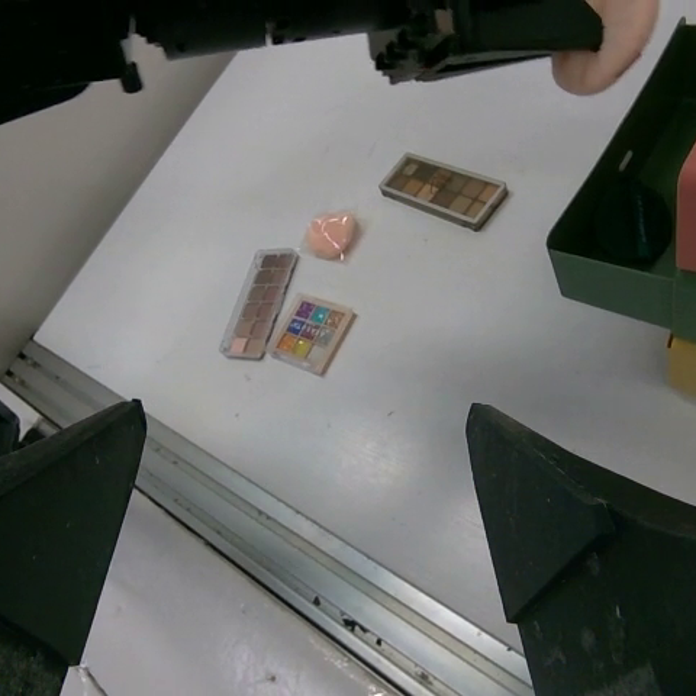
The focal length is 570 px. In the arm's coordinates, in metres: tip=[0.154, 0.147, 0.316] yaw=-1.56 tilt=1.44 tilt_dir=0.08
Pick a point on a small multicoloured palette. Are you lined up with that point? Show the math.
Small multicoloured palette: at (309, 337)
Spot straight below the gripper: (528, 583)
Gap right in the picture ≈ -0.165 m
Gap up in the picture ≈ 0.237 m
Picture right, in the arm's axes = (cos(yaw), sin(yaw)) = (cos(-1.56), sin(-1.56)) = (0.011, -1.000)
Picture up, in the arm's axes = (-sin(yaw), cos(yaw)) = (1.000, 0.011)
Move = gap right × picture right + gap up × picture up = -0.165 × (0.011, -1.000) + 0.237 × (1.000, 0.011) = (0.235, 0.168) m
Target = tip + move = (0.154, 0.147) + (0.235, 0.168) = (0.389, 0.315) m
Length of the move = √(0.235² + 0.168²) = 0.289 m
Lined up (within 0.02 m)? 0.289 ≥ 0.02, so no
